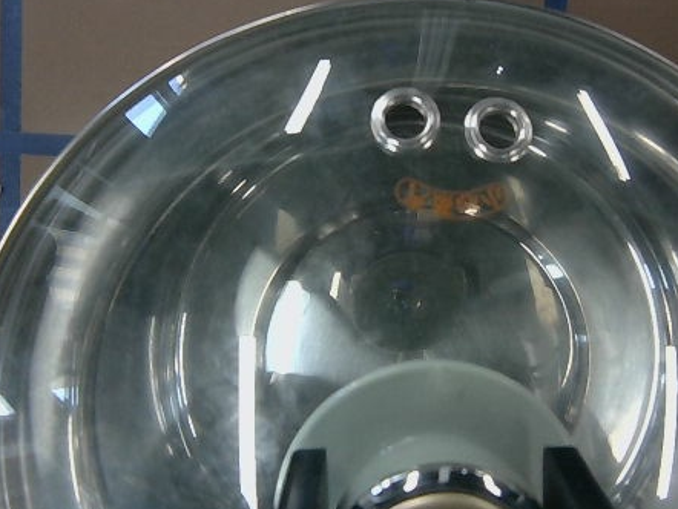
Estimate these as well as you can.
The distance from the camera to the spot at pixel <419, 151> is 23.3 centimeters.
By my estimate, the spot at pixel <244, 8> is 31.2 centimeters from the camera.
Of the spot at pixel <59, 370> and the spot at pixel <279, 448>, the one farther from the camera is the spot at pixel <279, 448>.
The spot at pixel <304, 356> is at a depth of 28.0 centimeters.
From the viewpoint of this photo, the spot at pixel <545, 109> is 20.4 centimeters away.
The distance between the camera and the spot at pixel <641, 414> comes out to 26.1 centimeters.
